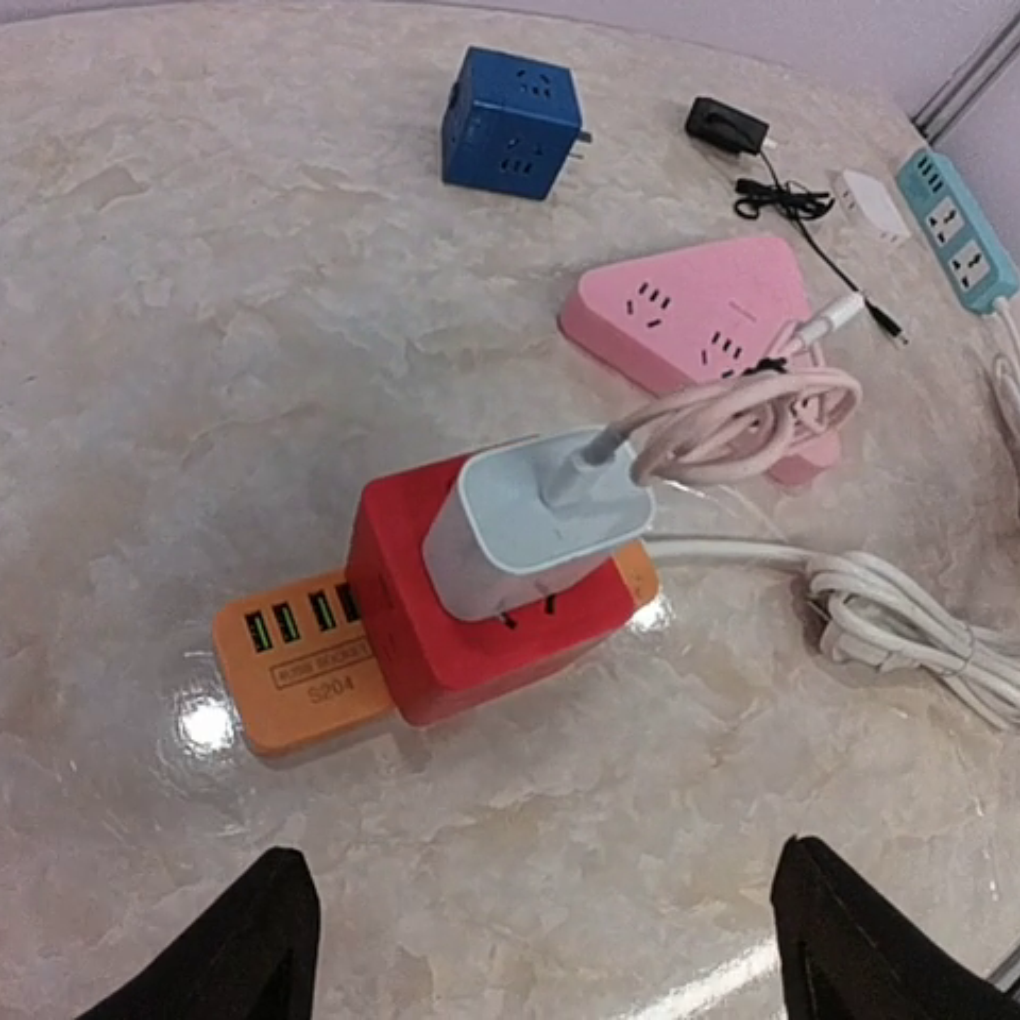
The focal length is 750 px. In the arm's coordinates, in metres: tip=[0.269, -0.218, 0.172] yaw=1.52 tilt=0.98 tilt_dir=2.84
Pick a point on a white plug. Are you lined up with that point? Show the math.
White plug: at (532, 519)
Where the gripper would land if it went straight down: (374, 874)
Error right in the picture ~ 0.009 m
Error up in the picture ~ 0.071 m
Picture right, in the arm's axes = (cos(yaw), sin(yaw)) = (cos(1.52), sin(1.52)) = (0.051, 0.999)
Picture up, in the arm's axes = (-sin(yaw), cos(yaw)) = (-0.999, 0.051)
Move = error right * picture right + error up * picture up = 0.009 * (0.051, 0.999) + 0.071 * (-0.999, 0.051) = (-0.070, 0.013) m
New position = tip + move = (0.269, -0.218) + (-0.070, 0.013) = (0.199, -0.205) m
Length of the move = sqrt((-0.070)**2 + 0.013**2) = 0.071 m
Lined up (within 0.02 m)? 0.071 >= 0.02, so no
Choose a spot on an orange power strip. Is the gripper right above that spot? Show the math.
Orange power strip: at (287, 672)
Where the gripper would land if it went straight down: (374, 874)
Error right in the picture ~ -0.034 m
Error up in the picture ~ 0.060 m
Picture right, in the arm's axes = (cos(yaw), sin(yaw)) = (cos(1.52), sin(1.52)) = (0.051, 0.999)
Picture up, in the arm's axes = (-sin(yaw), cos(yaw)) = (-0.999, 0.051)
Move = error right * picture right + error up * picture up = -0.034 * (0.051, 0.999) + 0.060 * (-0.999, 0.051) = (-0.062, -0.031) m
New position = tip + move = (0.269, -0.218) + (-0.062, -0.031) = (0.207, -0.249) m
Length of the move = sqrt((-0.062)**2 + (-0.031)**2) = 0.069 m
Lined up (within 0.02 m)? 0.069 >= 0.02, so no
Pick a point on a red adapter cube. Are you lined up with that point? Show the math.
Red adapter cube: at (457, 638)
Where the gripper would land if it went straight down: (374, 874)
Error right in the picture ~ 0.006 m
Error up in the picture ~ 0.058 m
Picture right, in the arm's axes = (cos(yaw), sin(yaw)) = (cos(1.52), sin(1.52)) = (0.051, 0.999)
Picture up, in the arm's axes = (-sin(yaw), cos(yaw)) = (-0.999, 0.051)
Move = error right * picture right + error up * picture up = 0.006 * (0.051, 0.999) + 0.058 * (-0.999, 0.051) = (-0.058, 0.009) m
New position = tip + move = (0.269, -0.218) + (-0.058, 0.009) = (0.211, -0.209) m
Length of the move = sqrt((-0.058)**2 + 0.009**2) = 0.059 m
Lined up (within 0.02 m)? 0.059 >= 0.02, so no
